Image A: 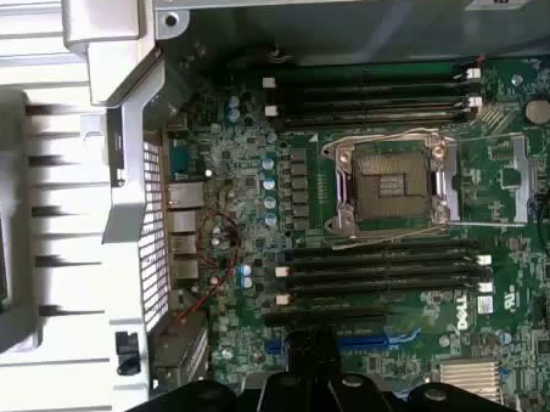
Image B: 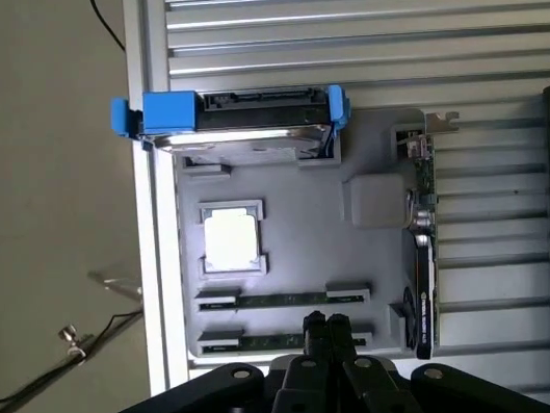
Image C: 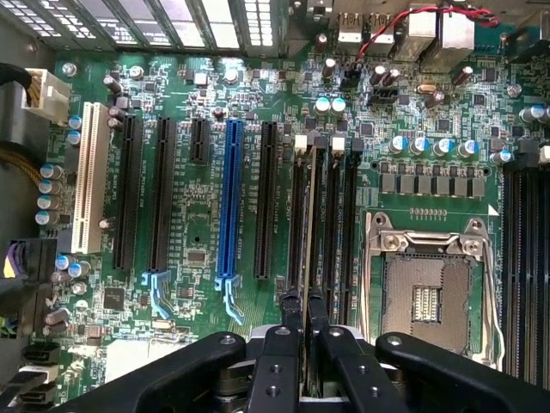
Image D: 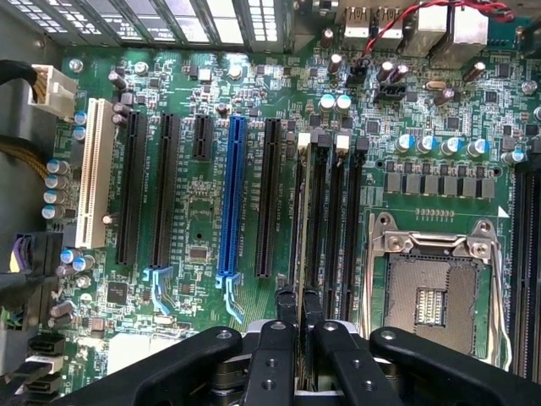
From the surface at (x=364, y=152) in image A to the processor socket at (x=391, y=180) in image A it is one inch.
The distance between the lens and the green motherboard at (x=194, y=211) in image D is eight inches.
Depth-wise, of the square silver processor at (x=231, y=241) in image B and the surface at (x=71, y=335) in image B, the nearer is the square silver processor at (x=231, y=241) in image B.
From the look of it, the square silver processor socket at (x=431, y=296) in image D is seven inches from the camera.
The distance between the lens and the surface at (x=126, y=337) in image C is eight inches.
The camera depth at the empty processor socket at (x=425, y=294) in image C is eight inches.
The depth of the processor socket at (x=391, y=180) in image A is fourteen inches.
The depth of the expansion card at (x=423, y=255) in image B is eleven inches.
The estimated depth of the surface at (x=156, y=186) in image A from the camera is twelve inches.
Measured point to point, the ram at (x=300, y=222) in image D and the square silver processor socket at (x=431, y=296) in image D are three inches apart.
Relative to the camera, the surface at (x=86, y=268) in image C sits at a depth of eight inches.
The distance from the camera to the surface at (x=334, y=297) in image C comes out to eight inches.
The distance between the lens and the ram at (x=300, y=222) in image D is eight inches.
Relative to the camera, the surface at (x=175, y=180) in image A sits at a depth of thirteen inches.
